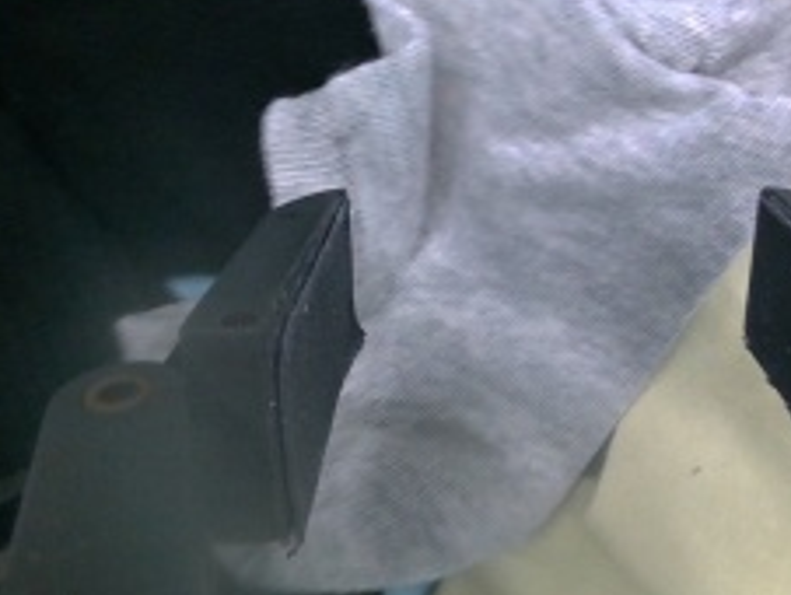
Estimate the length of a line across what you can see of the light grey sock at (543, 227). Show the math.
Actual size ≈ 7.2 cm
Edge pixels: (342, 74), (679, 330)
Apparent size = √((679 − 342)² + (330 − 74)²) = 423 px
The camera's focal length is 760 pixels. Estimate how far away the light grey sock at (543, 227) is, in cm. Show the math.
Depth = focal length × actual size / apparent size = 760 × 7.2 / 423 = 12.9 cm
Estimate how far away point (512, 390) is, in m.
0.135
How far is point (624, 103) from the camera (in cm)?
11.7
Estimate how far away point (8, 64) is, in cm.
13.3
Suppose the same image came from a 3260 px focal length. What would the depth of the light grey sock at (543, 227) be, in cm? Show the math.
Depth = focal length × actual size / apparent size = 3260 × 7.2 / 423 = 55.5 cm
